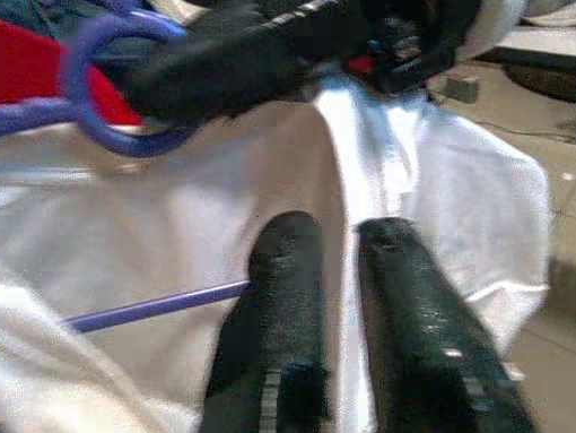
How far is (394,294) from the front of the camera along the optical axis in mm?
71

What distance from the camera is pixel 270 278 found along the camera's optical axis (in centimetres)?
7.1

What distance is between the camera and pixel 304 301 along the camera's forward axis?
67 millimetres

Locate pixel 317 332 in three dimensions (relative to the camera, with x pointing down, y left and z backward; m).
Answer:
(0.016, -0.004, -0.065)

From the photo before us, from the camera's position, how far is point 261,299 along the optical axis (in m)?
0.07

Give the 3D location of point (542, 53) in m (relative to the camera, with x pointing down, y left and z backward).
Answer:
(-0.239, -0.375, -0.650)

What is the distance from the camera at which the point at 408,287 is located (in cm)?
7.1

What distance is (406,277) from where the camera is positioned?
0.07m

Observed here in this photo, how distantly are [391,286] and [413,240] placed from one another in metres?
0.01

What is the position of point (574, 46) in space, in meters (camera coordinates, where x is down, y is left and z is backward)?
(-0.252, -0.426, -0.655)

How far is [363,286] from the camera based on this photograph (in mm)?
87

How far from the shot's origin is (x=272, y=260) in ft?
0.24

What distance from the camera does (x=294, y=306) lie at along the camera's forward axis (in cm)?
6.6
